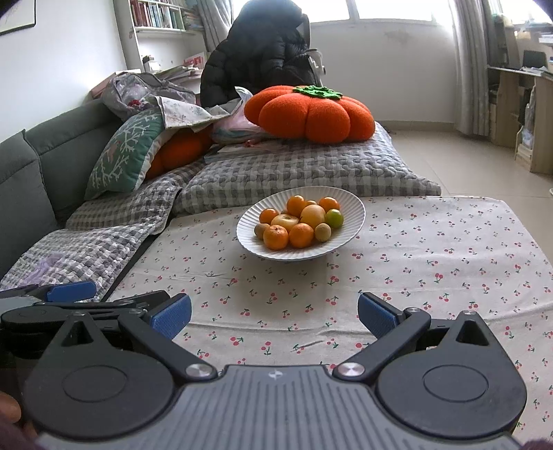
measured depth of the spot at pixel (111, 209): 646 mm
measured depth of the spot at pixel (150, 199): 591 mm
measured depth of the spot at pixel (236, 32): 1144 mm
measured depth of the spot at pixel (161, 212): 570 mm
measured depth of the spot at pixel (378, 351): 63 mm
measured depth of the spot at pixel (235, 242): 472 mm
